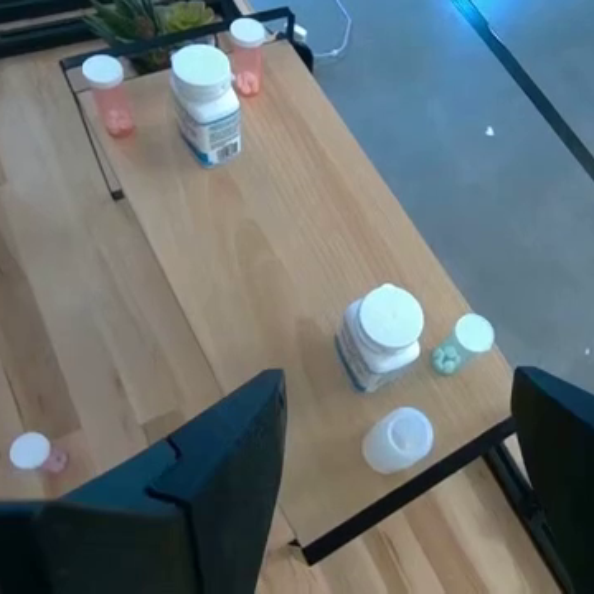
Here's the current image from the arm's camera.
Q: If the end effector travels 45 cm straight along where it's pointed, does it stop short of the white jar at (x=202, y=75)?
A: No
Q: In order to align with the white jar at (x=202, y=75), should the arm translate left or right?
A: Left
